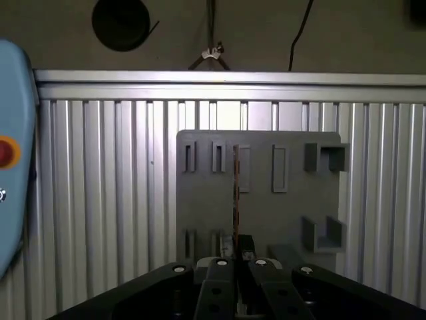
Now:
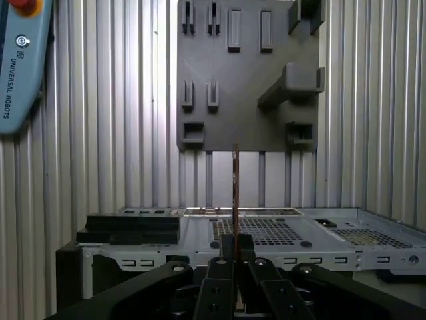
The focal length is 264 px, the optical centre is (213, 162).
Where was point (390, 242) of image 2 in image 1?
out of view
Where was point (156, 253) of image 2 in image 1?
out of view
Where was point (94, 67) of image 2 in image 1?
[82, 207]
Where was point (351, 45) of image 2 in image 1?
[375, 179]
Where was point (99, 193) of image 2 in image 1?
out of view
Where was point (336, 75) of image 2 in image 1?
[357, 213]
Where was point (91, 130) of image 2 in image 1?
[80, 277]
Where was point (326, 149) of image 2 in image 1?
hidden
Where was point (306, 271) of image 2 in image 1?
on the gripper
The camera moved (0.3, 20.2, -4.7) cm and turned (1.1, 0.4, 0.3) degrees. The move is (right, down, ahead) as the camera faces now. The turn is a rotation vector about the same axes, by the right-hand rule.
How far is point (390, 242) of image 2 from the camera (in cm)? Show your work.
In image 1: out of view, so can't triangulate
Depth ≈ 27.4 cm
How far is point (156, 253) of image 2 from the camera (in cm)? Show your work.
In image 1: out of view, so can't triangulate
Depth ≈ 21.7 cm
